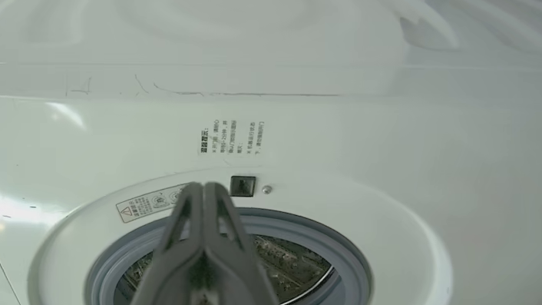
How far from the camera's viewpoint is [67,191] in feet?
0.96

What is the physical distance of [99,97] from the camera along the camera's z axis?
25.1 centimetres

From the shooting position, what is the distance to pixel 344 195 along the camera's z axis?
363mm

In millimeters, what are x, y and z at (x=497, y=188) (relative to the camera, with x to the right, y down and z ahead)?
(191, 32, 359)

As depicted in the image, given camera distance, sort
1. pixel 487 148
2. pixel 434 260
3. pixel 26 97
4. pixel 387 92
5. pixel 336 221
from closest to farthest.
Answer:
pixel 26 97
pixel 387 92
pixel 487 148
pixel 336 221
pixel 434 260

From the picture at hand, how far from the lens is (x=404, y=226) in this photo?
400mm

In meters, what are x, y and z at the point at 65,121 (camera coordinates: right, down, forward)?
(-0.149, -0.024, 0.255)

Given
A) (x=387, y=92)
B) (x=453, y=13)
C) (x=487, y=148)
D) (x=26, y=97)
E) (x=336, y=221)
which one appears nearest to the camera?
(x=26, y=97)

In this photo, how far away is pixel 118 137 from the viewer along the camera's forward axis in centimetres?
26.9

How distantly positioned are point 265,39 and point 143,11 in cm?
15.1

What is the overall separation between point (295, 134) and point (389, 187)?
102 millimetres

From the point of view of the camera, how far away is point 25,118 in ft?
0.81

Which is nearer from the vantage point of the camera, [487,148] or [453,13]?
[487,148]

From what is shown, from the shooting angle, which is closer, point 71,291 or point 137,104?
point 137,104

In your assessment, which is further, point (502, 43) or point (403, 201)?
point (502, 43)

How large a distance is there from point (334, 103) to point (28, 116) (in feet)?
0.72

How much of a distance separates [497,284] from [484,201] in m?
0.15

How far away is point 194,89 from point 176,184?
99 millimetres

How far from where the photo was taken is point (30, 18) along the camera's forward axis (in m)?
0.36

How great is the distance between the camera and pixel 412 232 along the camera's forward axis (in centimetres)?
40.6

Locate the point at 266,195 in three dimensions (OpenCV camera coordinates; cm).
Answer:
(-0.6, 3.9, 35.2)

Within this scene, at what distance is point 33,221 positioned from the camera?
1.003ft

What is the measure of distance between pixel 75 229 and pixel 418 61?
346 millimetres
